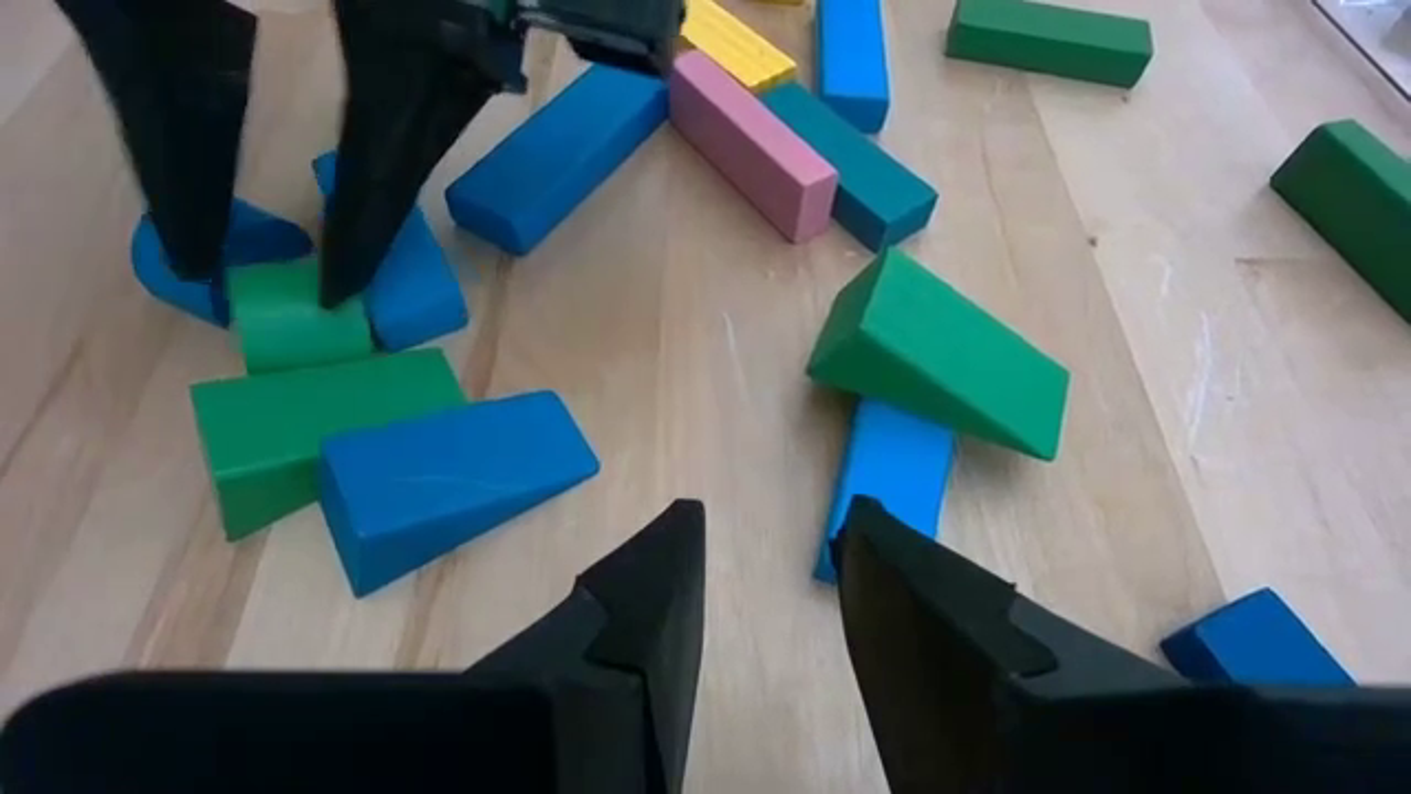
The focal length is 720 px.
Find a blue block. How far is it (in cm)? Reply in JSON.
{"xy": [532, 179], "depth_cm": 22.2}
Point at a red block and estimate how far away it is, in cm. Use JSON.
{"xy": [737, 133], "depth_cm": 22.7}
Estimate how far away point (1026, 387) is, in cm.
17.9
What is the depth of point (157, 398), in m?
0.194
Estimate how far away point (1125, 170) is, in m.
0.255
